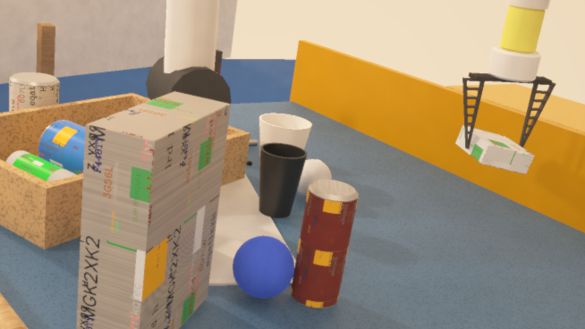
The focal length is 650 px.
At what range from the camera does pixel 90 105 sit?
3.458 ft

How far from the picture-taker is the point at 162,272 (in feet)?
1.823

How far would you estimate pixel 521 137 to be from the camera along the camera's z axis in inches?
38.52

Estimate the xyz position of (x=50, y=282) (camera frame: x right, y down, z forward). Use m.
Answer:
(-0.253, 0.123, 0.676)

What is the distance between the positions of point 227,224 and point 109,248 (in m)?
0.351

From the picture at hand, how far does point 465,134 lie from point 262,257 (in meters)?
0.423

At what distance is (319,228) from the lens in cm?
67.3

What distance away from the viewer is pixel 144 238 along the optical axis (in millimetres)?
510

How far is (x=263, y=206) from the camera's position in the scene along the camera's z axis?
0.914 metres

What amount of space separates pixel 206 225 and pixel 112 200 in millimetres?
141

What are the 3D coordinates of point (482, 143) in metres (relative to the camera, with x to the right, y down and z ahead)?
(0.270, -0.030, 0.939)

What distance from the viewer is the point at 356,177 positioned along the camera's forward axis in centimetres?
113.5

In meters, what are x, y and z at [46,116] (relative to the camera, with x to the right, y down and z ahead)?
(-0.375, -0.073, 0.985)

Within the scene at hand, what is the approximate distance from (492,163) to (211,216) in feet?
1.540

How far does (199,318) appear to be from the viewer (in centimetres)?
65.6

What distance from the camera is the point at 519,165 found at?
0.947 m
